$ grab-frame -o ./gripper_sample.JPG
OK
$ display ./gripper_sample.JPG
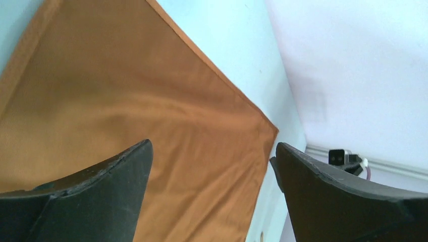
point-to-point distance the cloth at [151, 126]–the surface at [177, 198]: 0.10 m
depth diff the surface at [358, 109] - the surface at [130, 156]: 0.44 m
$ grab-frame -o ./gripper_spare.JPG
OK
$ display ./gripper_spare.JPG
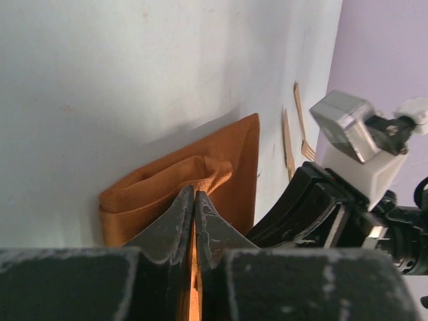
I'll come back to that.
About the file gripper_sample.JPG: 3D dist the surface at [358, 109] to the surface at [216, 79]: 0.45 m
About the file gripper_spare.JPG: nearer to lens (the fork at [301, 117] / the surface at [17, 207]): the surface at [17, 207]
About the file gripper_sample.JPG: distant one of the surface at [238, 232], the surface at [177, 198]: the surface at [238, 232]
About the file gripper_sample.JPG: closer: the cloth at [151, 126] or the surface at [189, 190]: the cloth at [151, 126]
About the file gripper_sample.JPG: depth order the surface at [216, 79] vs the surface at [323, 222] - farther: the surface at [216, 79]
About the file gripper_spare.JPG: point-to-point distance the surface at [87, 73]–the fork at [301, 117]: 0.36 m
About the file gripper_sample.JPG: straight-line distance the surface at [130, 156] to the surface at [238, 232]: 0.40 m
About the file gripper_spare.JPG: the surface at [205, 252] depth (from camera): 0.07 m
